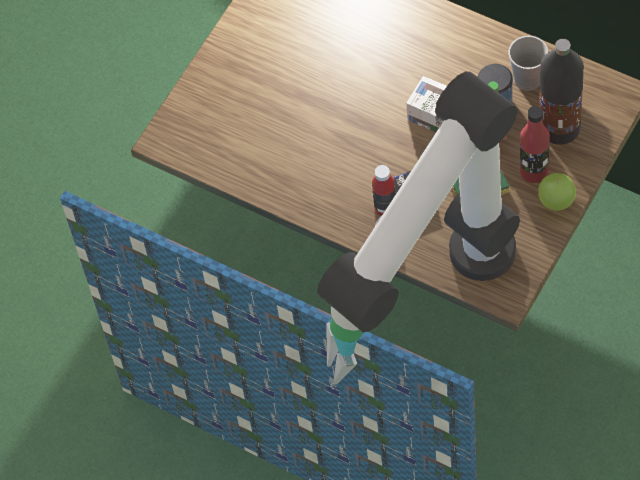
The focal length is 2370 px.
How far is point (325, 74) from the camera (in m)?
5.120
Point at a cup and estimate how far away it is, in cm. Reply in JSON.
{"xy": [527, 61], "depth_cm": 507.0}
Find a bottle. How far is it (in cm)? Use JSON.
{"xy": [382, 189], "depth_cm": 484.7}
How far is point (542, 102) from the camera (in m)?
4.894
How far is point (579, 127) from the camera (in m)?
4.981
